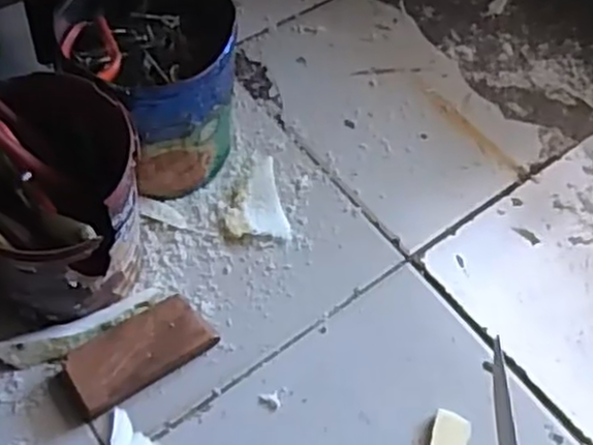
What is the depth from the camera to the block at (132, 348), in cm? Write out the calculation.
Opposite edges: (71, 393), (200, 315)
Real span parallel to the image plane ≈ 11.8 cm
Apparent span = √((200 - 71)² + (393 - 315)²) = 151 px
Focal length ≈ 740 px
Depth = focal length × real span / apparent span = 740 × 11.8 / 151 = 57.8 cm
